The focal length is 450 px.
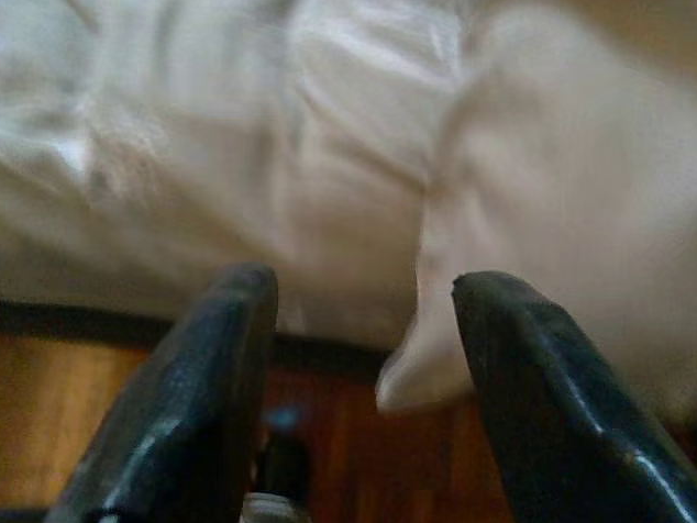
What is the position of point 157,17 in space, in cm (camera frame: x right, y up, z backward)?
(-12.7, 16.3, -28.8)

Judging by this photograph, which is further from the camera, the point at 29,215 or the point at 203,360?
the point at 29,215

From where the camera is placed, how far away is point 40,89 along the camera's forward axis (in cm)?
27.1

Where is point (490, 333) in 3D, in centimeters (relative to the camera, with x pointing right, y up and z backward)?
(2.7, -1.4, -8.5)

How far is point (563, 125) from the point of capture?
178 mm

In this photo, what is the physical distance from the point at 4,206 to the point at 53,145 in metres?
0.051

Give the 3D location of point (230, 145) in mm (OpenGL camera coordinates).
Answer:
(-74, 73, -274)

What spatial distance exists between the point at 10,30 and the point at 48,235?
13.3 centimetres

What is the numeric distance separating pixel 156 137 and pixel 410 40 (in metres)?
0.173

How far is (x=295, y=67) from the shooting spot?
0.284m

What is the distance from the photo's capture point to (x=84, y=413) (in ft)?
2.156

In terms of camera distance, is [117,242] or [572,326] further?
[117,242]

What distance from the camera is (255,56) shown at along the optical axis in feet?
0.934

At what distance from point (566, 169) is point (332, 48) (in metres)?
0.179

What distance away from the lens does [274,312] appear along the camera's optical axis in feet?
0.323

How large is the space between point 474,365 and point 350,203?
0.191 meters

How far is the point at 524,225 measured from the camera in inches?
7.41

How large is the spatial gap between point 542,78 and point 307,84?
0.151 meters

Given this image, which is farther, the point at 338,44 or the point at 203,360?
the point at 338,44

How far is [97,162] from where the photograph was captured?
0.879 ft

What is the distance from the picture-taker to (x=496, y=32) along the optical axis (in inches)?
7.54
